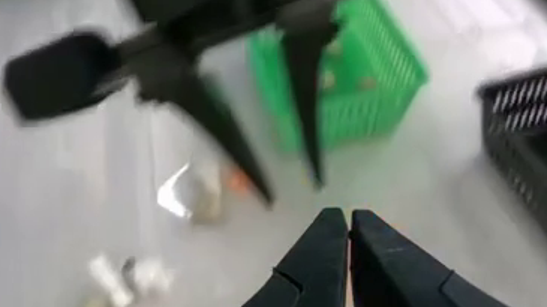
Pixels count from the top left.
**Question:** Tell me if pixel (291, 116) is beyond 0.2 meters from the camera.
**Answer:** yep

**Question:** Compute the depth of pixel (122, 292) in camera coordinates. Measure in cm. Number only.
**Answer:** 29.4

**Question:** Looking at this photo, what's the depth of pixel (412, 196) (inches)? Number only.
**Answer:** 12.9

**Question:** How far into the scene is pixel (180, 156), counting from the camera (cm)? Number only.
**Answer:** 37.0

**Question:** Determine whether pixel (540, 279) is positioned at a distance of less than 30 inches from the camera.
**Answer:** yep

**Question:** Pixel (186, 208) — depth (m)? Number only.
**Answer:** 0.339

